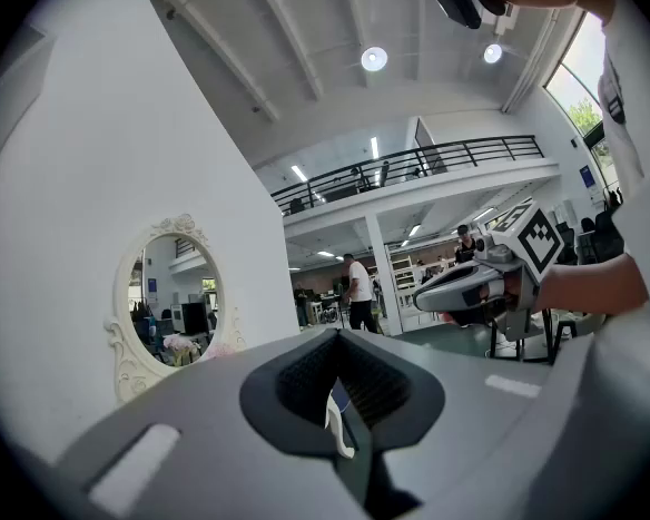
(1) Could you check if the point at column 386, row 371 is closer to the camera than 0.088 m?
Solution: yep
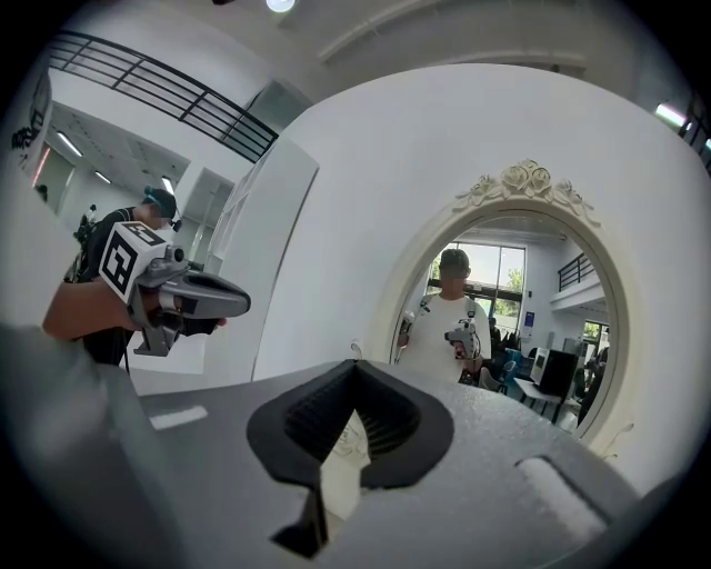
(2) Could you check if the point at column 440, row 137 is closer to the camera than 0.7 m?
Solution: yep
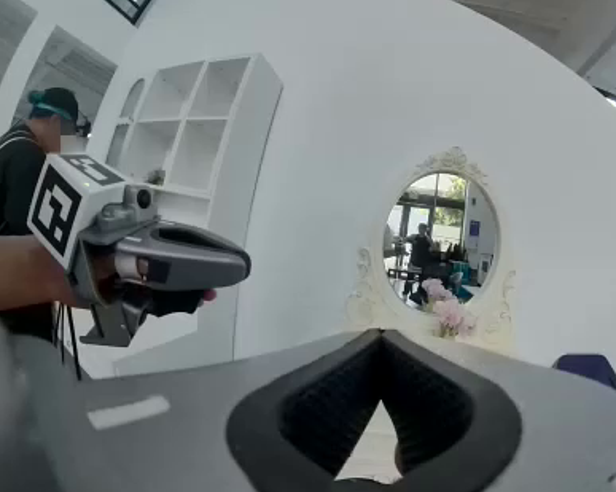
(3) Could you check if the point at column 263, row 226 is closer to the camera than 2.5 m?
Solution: yep
